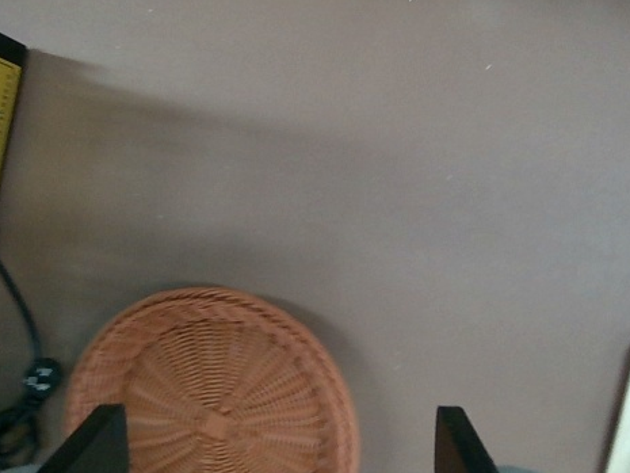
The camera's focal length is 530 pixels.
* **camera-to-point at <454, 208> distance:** 52 centimetres
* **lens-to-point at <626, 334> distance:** 50 centimetres
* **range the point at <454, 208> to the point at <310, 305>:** 17 centimetres
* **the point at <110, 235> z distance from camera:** 57 centimetres
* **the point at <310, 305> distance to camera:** 54 centimetres
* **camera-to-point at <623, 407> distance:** 49 centimetres
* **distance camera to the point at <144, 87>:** 56 centimetres
